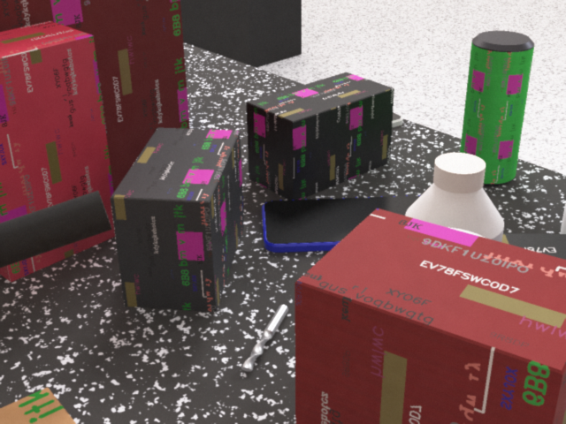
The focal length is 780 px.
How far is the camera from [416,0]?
4584 millimetres

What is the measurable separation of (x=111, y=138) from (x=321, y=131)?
18.6 cm

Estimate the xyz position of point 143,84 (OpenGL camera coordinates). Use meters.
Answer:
(-0.124, 0.114, -0.697)

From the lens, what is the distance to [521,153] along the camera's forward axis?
267.9 cm

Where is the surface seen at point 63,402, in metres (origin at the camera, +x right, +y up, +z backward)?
(-0.134, -0.116, -0.475)

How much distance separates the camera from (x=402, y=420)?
11.64 inches

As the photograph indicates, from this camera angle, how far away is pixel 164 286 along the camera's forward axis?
1.801ft

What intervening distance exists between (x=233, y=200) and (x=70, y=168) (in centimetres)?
12.7

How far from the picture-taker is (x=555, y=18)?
13.746 ft

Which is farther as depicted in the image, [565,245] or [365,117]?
[365,117]

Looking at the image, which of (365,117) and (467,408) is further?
(365,117)

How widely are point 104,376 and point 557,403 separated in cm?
31.7

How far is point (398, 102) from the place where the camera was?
3.12 metres

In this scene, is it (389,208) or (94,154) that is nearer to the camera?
(94,154)

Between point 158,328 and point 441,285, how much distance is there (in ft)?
0.96

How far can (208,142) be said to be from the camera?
1.956 ft

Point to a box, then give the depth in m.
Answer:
(179, 219), 0.521 m

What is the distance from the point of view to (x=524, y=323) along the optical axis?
27.1cm
